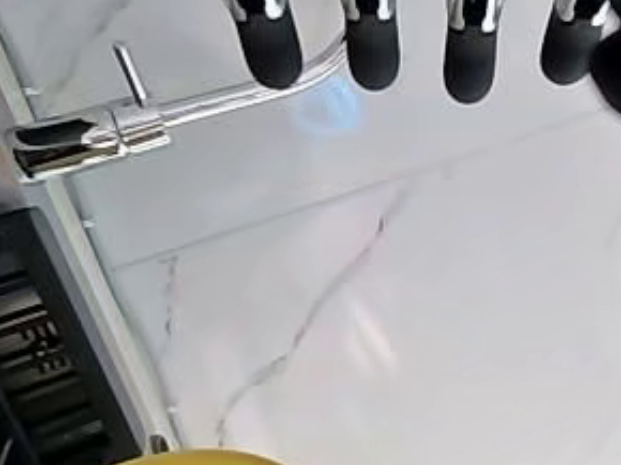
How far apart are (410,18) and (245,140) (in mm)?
207

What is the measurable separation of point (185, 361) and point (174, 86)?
0.27 m

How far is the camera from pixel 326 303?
74.5 centimetres

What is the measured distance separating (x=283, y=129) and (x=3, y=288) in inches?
11.14

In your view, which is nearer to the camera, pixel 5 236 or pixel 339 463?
pixel 5 236

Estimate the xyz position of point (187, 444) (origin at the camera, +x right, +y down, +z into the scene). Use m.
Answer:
(-0.123, 0.220, 0.757)

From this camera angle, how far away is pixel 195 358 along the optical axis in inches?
28.93

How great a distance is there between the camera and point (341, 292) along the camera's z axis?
74.4cm

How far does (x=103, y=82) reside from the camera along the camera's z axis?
0.65m

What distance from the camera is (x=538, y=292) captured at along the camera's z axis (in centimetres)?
78.9

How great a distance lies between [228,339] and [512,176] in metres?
0.36

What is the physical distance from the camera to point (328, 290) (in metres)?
0.74

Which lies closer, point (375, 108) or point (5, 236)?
point (5, 236)

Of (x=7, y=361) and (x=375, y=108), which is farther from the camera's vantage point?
(x=375, y=108)

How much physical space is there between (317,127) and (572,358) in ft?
1.47

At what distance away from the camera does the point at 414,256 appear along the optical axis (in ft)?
2.46

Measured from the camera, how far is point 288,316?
740 mm

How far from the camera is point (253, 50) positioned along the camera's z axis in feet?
0.54

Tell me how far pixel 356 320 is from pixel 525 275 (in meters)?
0.21

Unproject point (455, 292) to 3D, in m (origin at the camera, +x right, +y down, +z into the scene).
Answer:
(0.166, 0.070, 0.769)

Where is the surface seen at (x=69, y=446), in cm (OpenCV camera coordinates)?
(-17.0, 15.7, 55.4)
